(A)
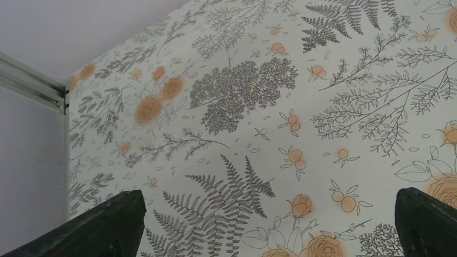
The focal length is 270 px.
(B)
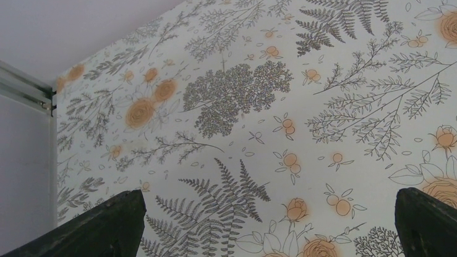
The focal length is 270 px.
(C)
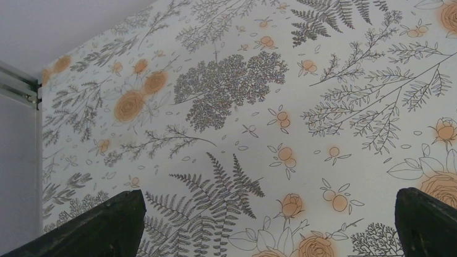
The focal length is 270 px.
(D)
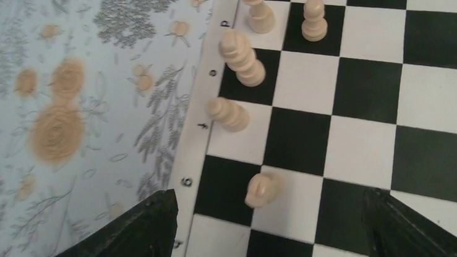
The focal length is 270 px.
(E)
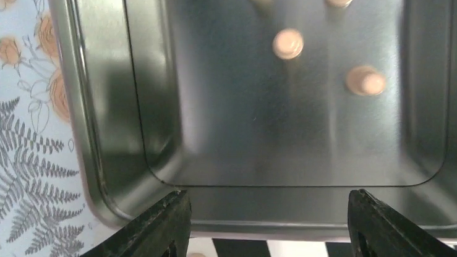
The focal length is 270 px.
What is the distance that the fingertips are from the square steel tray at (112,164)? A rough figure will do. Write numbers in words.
Ninety-five millimetres

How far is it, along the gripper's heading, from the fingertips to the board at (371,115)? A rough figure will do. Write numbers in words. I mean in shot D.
Seventy millimetres

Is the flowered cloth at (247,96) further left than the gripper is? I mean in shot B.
Yes

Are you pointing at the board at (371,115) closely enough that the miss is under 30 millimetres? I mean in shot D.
No

